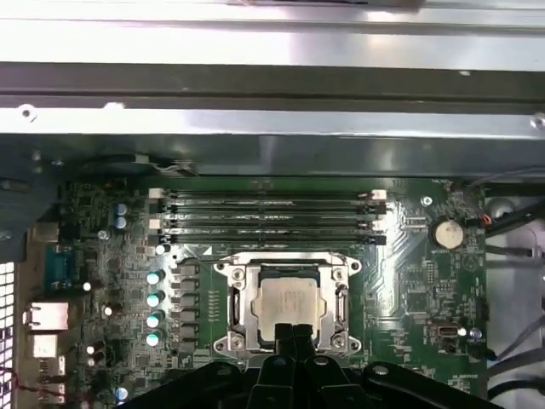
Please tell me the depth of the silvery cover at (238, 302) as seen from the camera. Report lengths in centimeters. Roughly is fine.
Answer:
23
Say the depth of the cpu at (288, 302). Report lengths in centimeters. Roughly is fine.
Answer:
23
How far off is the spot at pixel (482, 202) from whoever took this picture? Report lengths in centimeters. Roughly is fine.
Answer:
24
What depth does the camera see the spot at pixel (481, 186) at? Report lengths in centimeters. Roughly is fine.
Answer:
24
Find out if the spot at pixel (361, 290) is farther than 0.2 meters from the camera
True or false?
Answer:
True.
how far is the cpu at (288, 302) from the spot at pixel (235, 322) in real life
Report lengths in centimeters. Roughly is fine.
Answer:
4
